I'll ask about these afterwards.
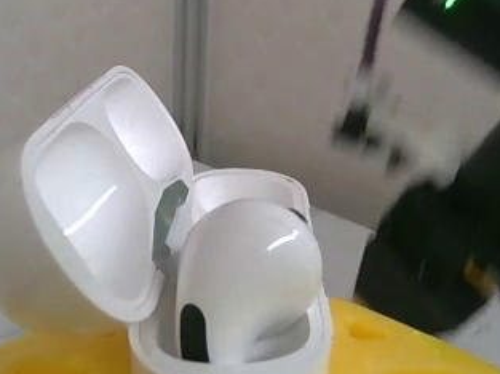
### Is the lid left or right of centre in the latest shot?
left

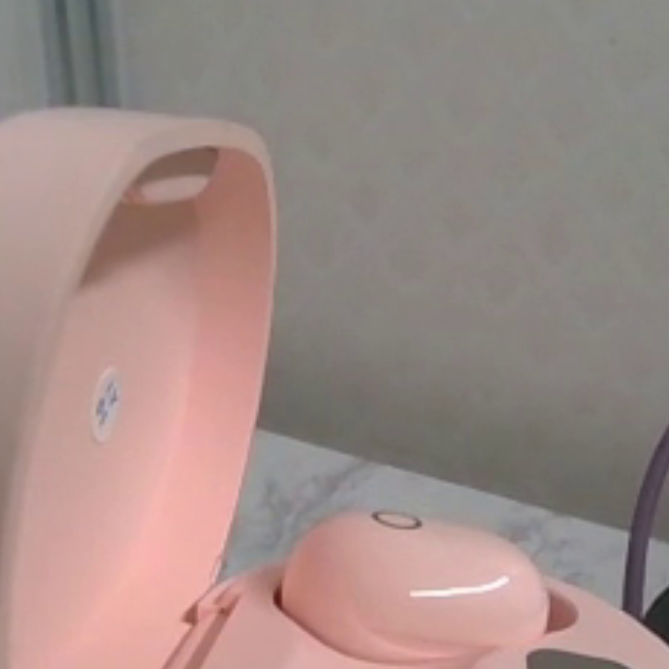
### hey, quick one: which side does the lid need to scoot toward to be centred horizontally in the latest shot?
right

